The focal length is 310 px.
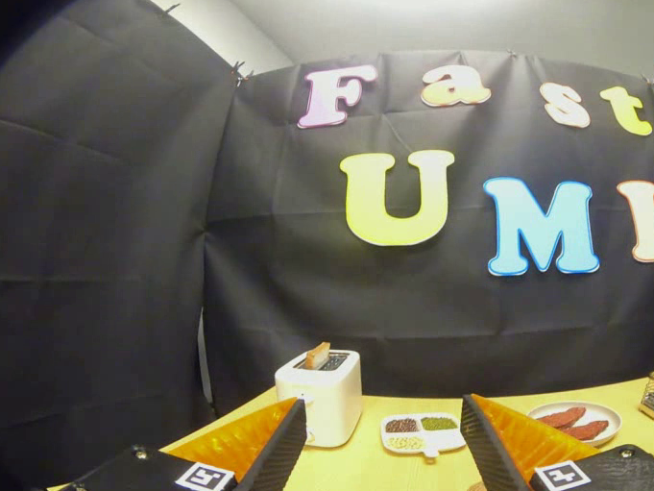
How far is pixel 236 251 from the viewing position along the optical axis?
0.937 meters

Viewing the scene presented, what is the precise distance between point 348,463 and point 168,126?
3.684 ft

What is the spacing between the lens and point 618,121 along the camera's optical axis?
674mm

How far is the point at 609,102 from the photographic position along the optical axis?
0.697 m

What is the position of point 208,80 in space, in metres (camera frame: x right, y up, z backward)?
(-0.500, 0.752, -1.020)

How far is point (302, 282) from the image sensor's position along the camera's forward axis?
854 millimetres

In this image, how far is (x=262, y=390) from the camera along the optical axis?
2.750ft

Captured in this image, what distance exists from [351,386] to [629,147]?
3.950ft

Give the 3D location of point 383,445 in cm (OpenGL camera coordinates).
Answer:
(8.1, -39.2, -43.2)

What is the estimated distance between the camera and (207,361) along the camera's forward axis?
0.916 metres

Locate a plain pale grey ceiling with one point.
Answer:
(606, 6)

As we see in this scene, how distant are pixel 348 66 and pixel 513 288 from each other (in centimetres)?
105.9

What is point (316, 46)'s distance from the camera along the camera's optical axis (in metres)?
2.161

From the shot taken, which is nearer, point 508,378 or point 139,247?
point 508,378

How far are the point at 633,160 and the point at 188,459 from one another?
1.260 meters

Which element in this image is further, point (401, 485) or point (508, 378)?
point (508, 378)

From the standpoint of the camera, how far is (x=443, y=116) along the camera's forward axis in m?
0.866

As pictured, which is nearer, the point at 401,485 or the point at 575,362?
the point at 401,485
